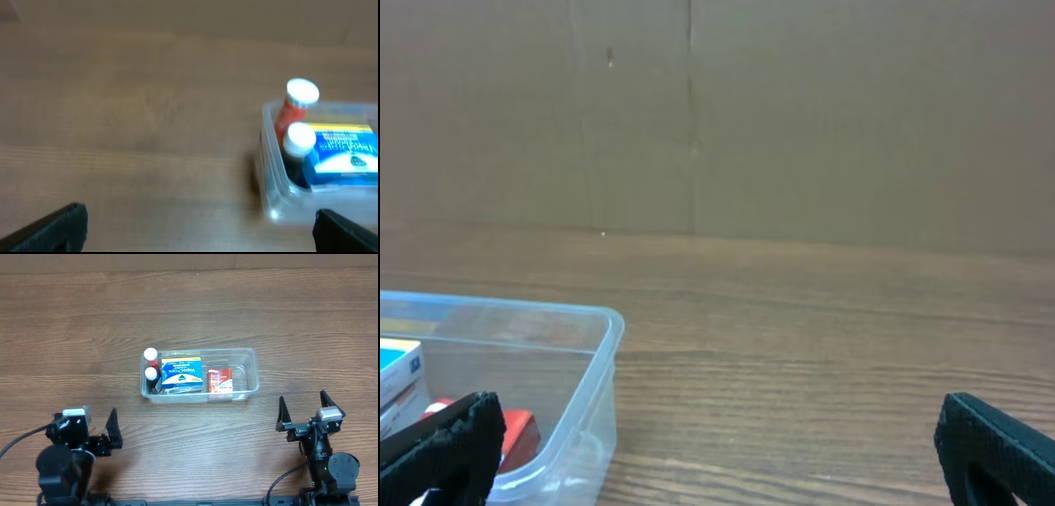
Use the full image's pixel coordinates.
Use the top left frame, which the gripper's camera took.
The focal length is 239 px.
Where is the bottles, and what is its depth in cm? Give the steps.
Pixel: (301, 140)
Endpoints: (283, 145), (305, 155)
Size in the image = √((305 − 283)² + (155 − 145)²) = 24 px
True size ≈ 2.5 cm
Distance = focal length × true size ÷ size in the image = 239 × 2.5 ÷ 24 = 24.9 cm
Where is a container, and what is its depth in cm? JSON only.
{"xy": [272, 198], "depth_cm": 26.8}
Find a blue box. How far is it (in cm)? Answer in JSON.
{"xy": [349, 150], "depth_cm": 29.0}
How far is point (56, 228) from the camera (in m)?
0.08
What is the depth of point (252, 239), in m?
0.28
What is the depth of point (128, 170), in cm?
33.4
